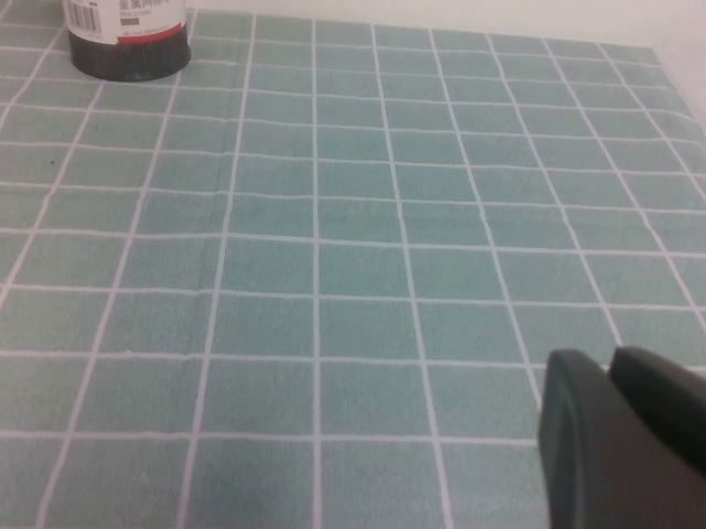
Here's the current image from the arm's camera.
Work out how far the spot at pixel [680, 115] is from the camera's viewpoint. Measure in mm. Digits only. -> 509
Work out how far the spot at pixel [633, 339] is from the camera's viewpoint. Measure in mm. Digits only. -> 324
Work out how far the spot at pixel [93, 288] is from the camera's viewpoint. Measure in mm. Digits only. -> 313
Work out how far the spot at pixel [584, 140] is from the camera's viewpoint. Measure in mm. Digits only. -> 464
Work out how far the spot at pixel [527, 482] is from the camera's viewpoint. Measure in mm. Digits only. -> 261
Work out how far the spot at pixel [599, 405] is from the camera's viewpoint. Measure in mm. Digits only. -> 93
